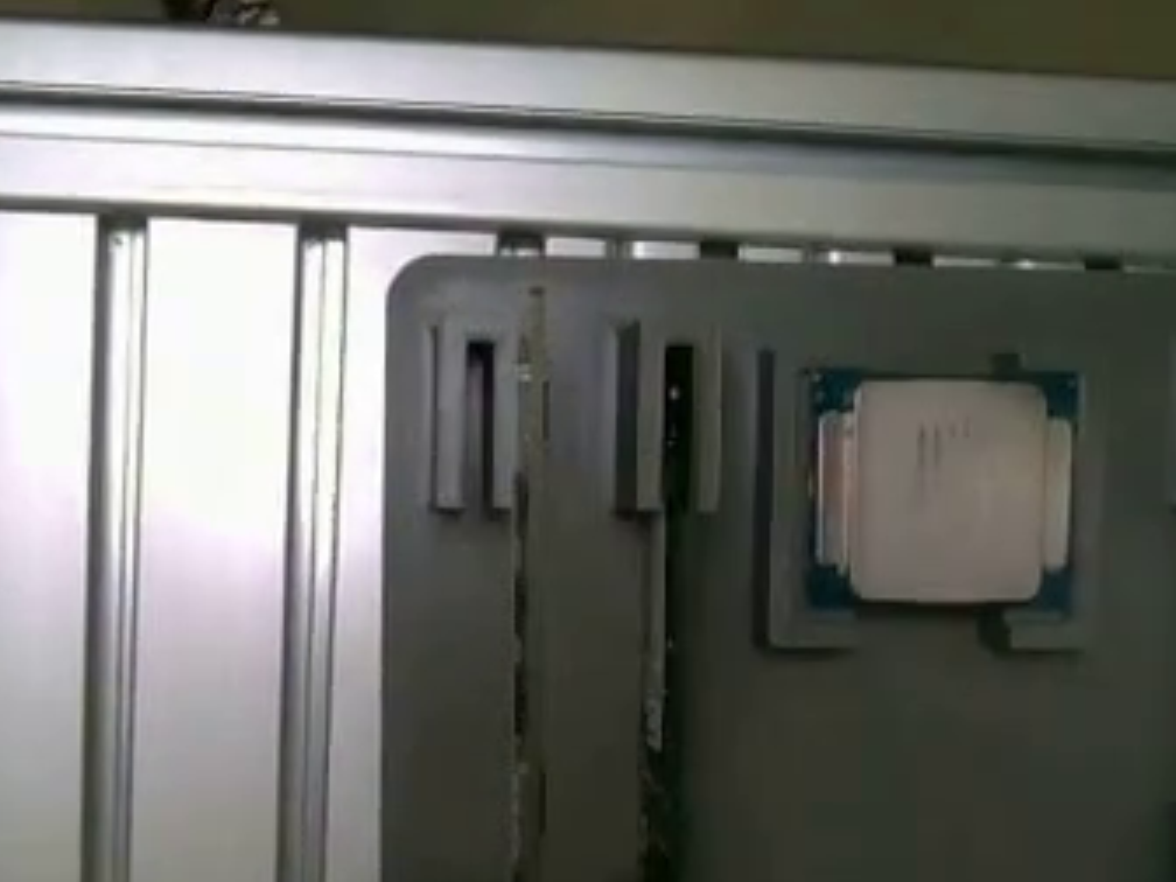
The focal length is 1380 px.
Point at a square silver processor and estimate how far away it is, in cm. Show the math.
Pixel: (946, 474)
Edge pixels: (813, 488), (1068, 493)
Span in the image = sqrt((1068 - 813)**2 + (493 - 488)**2) = 255 px
True span ~ 4.9 cm
Distance = focal length * true span / span in the image = 1380 * 4.9 / 255 = 26.5 cm
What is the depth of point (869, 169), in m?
0.28
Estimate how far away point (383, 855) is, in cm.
26.8
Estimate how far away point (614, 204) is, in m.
0.27
